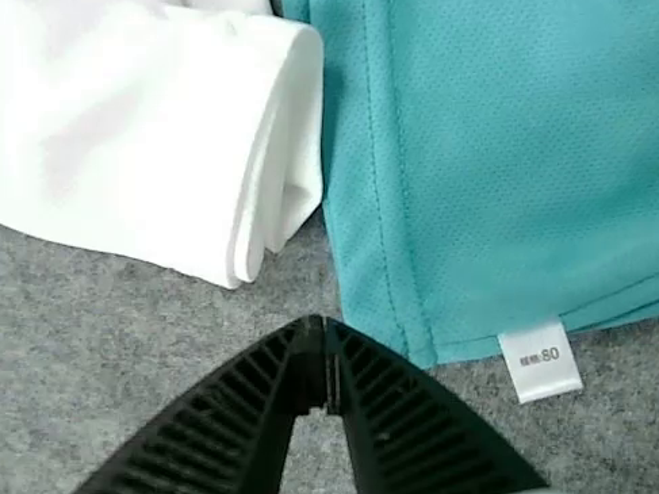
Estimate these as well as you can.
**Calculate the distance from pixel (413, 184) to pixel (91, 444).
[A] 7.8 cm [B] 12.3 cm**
[B]

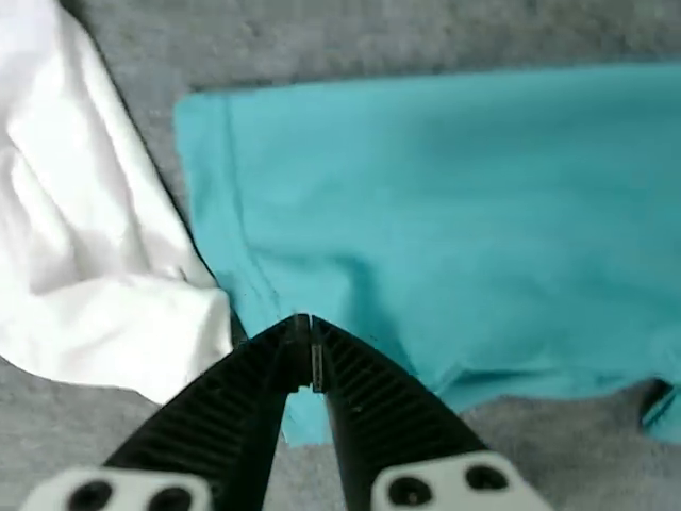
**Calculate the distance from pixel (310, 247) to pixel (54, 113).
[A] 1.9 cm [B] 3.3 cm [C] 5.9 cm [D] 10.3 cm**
[D]

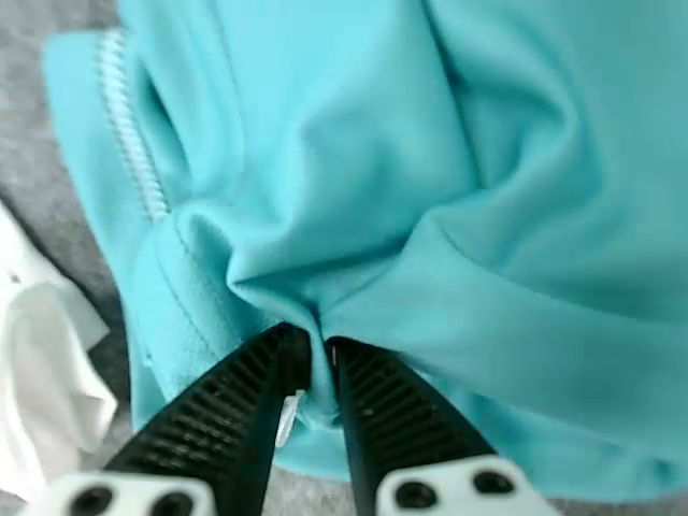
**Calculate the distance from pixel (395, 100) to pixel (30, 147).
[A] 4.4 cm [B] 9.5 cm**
[B]

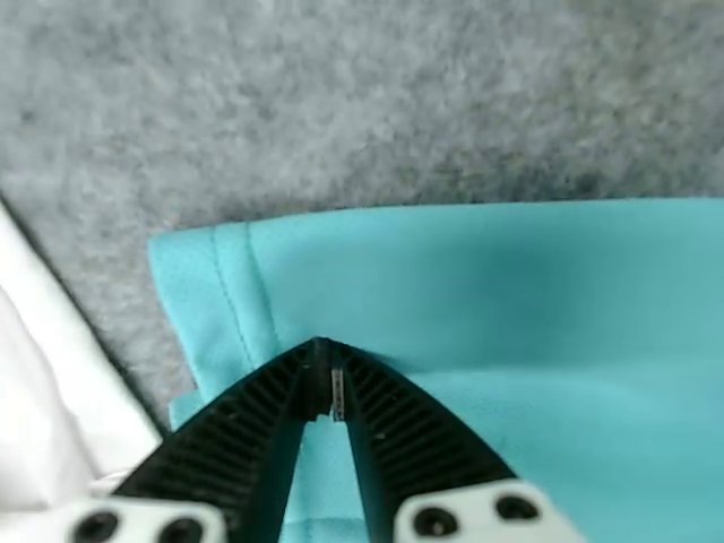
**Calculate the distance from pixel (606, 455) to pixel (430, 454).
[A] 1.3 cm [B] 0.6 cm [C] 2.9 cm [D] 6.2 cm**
[D]

